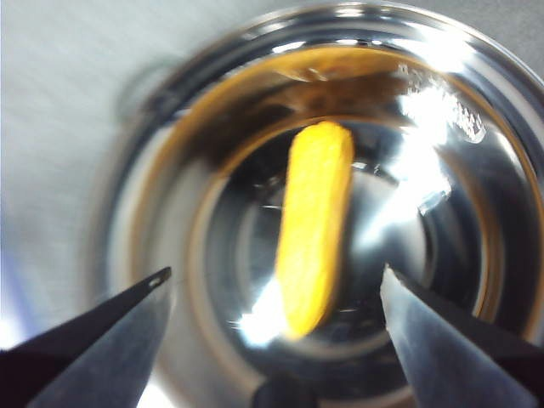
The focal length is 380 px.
* **fingertip approach offset of the corn:** 9 centimetres.
* **the steamer left-right offset from the gripper axis:** Right: 11 centimetres.
* **the steamer ahead of fingertips along the tool axis:** 7 centimetres.
